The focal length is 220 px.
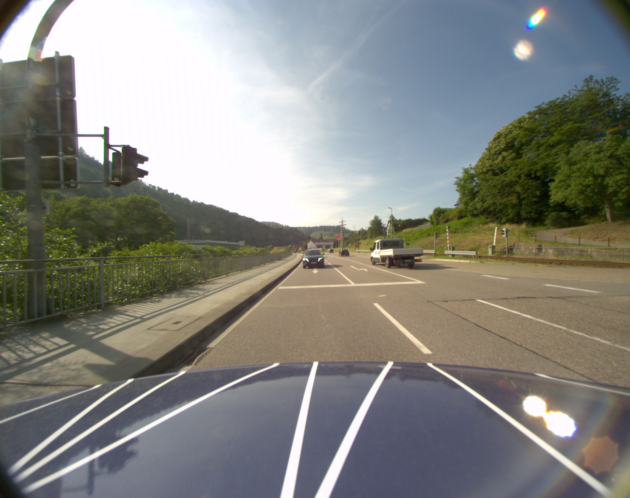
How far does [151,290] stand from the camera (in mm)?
7016

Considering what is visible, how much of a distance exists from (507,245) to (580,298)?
2153cm

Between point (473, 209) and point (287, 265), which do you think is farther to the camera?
point (473, 209)

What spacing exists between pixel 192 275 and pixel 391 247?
44.1 feet

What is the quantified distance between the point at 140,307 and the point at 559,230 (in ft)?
135

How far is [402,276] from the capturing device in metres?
12.2

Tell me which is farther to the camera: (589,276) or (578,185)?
(578,185)

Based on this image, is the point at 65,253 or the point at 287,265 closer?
the point at 65,253

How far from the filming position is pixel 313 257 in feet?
61.5

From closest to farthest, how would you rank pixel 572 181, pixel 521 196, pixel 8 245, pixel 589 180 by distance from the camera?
pixel 8 245, pixel 589 180, pixel 572 181, pixel 521 196

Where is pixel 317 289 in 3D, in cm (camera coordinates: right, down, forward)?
(5, 160, 921)

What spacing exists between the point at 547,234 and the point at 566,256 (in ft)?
28.2

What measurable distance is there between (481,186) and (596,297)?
35929 millimetres

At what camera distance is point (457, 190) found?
39016 millimetres

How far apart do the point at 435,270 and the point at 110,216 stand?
94.6 meters

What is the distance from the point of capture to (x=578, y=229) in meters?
25.1

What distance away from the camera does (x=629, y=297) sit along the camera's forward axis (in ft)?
20.3

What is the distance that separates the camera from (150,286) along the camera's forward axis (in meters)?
7.24

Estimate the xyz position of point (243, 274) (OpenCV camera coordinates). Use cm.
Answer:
(-462, 146, 1404)

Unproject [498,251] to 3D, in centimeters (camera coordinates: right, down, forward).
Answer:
(2186, -5, 2661)

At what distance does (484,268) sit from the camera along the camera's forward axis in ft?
46.2

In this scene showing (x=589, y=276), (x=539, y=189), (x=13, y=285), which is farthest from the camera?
(x=539, y=189)

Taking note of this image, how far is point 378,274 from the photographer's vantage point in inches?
539
